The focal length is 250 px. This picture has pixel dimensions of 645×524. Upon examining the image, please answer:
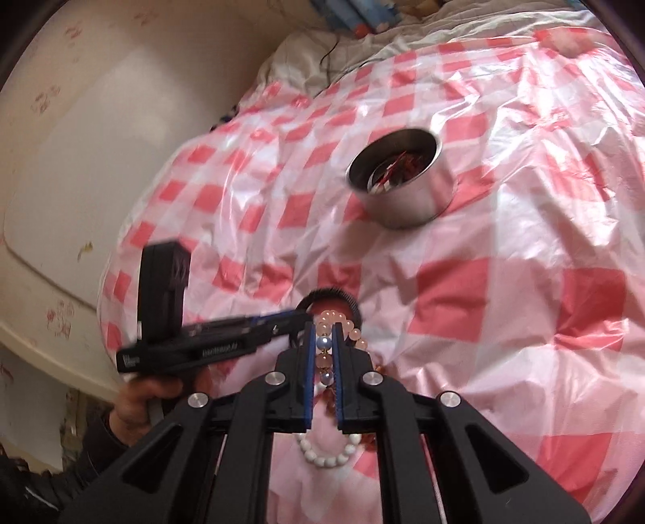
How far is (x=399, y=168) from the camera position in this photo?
22.7 centimetres

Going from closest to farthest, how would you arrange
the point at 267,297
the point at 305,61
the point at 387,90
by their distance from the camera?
the point at 267,297 < the point at 387,90 < the point at 305,61

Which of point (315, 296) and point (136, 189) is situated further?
point (136, 189)

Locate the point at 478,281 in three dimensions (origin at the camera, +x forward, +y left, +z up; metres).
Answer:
(0.138, -0.099, -0.007)

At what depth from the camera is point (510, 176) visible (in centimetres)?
14.4

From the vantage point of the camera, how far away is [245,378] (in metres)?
0.227

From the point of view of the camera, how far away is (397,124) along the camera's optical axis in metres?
0.296

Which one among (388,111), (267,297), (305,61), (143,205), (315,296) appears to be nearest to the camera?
(315,296)

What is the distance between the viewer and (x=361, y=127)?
346mm

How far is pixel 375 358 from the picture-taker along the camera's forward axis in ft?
0.574

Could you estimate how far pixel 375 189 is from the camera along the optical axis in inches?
9.16

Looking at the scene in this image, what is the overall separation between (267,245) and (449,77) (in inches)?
15.94

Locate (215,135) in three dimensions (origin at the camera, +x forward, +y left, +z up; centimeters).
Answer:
(48.9, 26.1, 32.4)

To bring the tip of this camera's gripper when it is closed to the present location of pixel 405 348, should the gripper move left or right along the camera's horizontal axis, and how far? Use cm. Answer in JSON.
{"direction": "right", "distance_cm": 5.6}

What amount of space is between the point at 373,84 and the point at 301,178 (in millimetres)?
290

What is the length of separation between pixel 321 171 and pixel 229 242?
189 millimetres

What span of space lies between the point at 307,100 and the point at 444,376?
744mm

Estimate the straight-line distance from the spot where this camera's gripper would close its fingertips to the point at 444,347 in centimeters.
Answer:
7.9

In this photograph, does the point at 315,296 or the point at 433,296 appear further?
the point at 315,296

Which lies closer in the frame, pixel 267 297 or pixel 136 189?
pixel 267 297

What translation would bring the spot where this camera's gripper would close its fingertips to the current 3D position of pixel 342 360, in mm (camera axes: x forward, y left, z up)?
(-34, -6, 0)

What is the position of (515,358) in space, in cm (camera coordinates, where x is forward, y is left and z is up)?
(10.9, -11.4, -5.3)

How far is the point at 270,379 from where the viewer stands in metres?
0.079

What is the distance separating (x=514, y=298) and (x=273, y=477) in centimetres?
22.1

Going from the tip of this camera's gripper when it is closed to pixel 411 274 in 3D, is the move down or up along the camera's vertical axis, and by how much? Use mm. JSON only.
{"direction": "up", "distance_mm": 34}

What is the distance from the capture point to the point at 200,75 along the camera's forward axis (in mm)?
631
